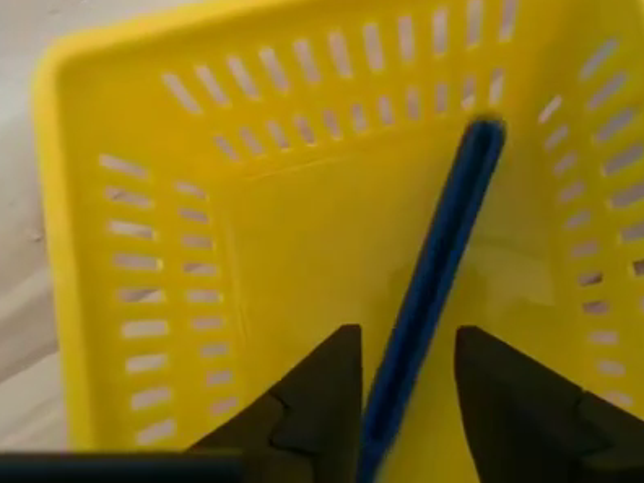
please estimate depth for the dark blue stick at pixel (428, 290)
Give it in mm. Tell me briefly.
Close to 128 millimetres.
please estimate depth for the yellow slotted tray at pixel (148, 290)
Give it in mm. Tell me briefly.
Close to 121 millimetres.
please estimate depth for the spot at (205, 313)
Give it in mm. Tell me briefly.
Close to 135 millimetres.
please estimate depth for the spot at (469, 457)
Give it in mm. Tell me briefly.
Close to 130 millimetres.
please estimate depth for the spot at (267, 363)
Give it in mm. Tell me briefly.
Close to 143 millimetres.
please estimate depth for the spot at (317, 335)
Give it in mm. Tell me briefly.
Close to 141 millimetres.
